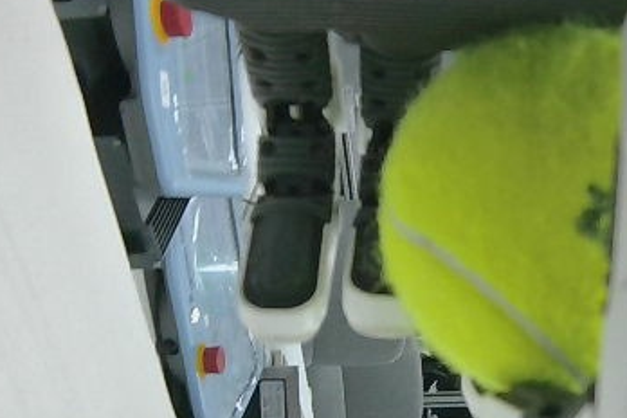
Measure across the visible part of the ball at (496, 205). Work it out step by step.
Physical span ≈ 4.9 cm
Edges: (485, 389), (507, 35)
Span in pixels = sqrt((507 - 485)^2 + (389 - 35)^2) = 355 px
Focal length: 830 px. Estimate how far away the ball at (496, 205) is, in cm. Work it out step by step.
Distance = focal length * physical span / span in pixels = 830 * 4.9 / 355 = 11.5 cm
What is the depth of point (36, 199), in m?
0.438
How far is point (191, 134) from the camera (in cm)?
65.4
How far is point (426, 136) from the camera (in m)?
0.115
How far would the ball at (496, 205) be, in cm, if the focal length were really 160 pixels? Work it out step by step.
Distance = focal length * physical span / span in pixels = 160 * 4.9 / 355 = 2.2 cm
